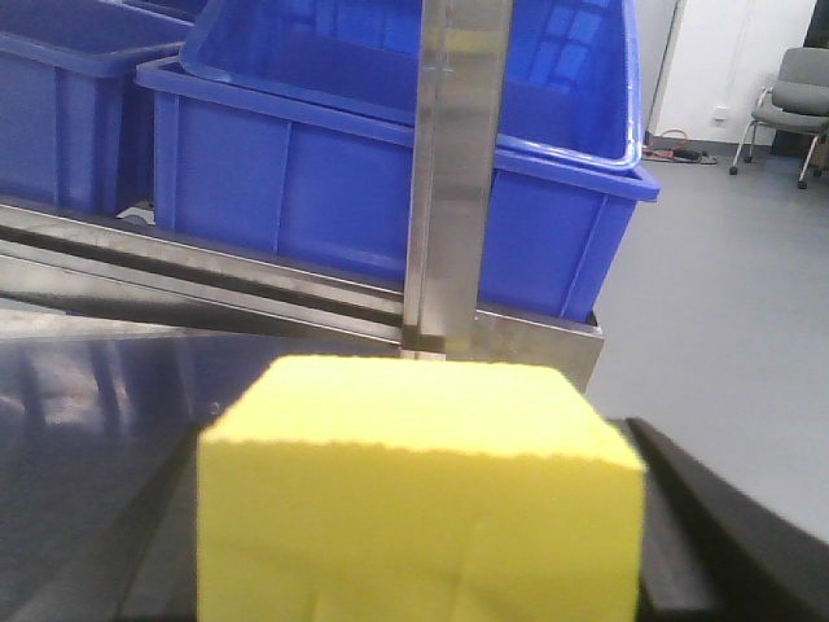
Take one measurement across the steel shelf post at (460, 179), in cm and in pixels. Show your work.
Real size ≈ 6.2 cm
Opposite edges: (412, 176), (491, 181)
Size in the image = √((491 - 412)² + (181 - 176)²) = 79 px
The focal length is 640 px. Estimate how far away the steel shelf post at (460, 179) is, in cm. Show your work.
Depth = focal length · real size / size in the image = 640 · 6.2 / 79 = 50.2 cm
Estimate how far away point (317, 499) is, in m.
0.073
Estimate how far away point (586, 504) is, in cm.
7.3
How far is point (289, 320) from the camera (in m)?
0.569
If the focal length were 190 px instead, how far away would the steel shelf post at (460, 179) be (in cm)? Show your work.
Depth = focal length · real size / size in the image = 190 · 6.2 / 79 = 14.9 cm
